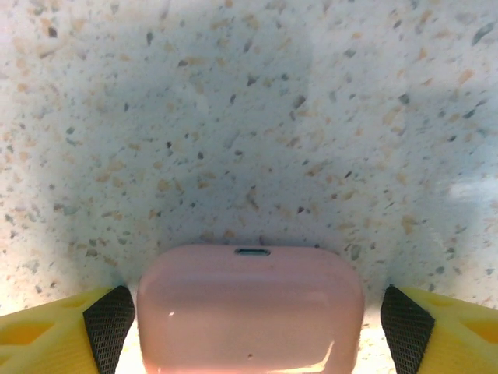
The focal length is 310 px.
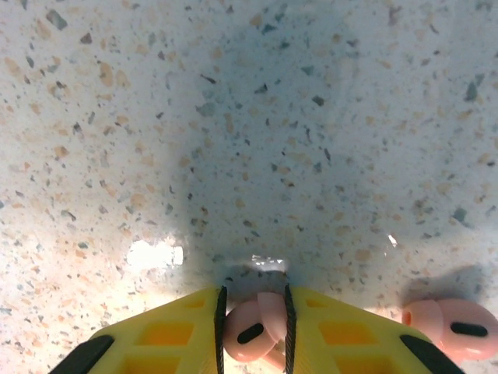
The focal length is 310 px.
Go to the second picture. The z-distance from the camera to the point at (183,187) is eight centimetres.
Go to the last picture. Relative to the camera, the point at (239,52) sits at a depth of seven centimetres.
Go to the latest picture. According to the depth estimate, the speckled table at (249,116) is eight centimetres from the camera.
